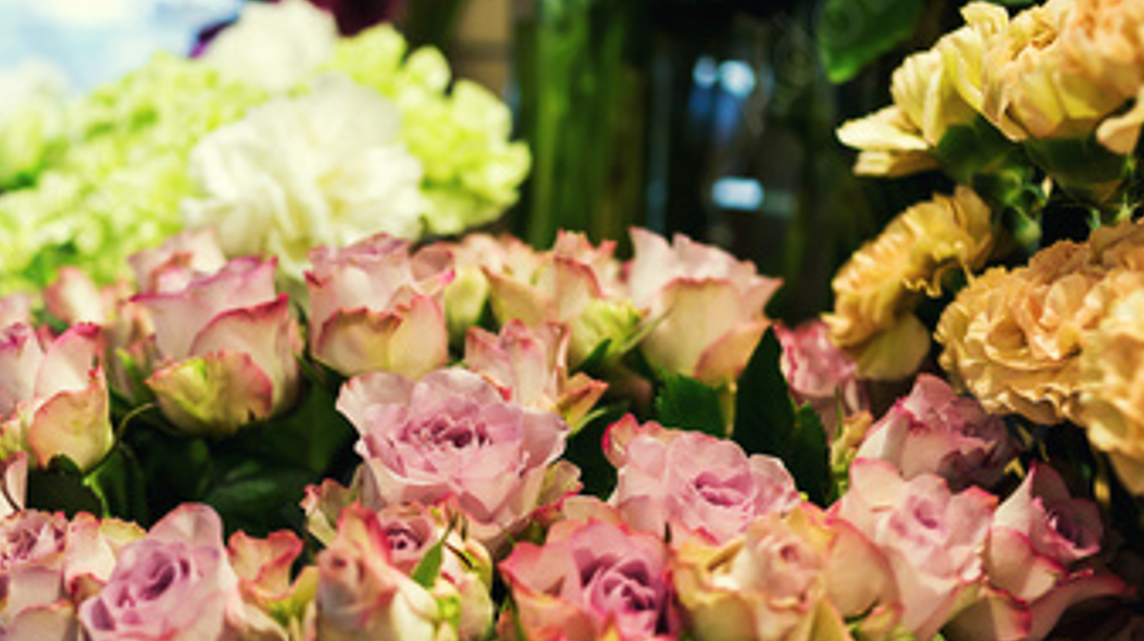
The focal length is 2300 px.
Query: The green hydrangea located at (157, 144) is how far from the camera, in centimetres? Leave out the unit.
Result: 71.5
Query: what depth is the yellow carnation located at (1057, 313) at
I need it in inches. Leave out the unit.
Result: 19.1
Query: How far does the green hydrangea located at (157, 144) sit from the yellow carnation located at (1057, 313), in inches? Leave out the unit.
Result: 12.7
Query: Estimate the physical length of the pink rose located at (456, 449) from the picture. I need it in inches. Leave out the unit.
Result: 2.1
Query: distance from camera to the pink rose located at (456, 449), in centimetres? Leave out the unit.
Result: 50.1
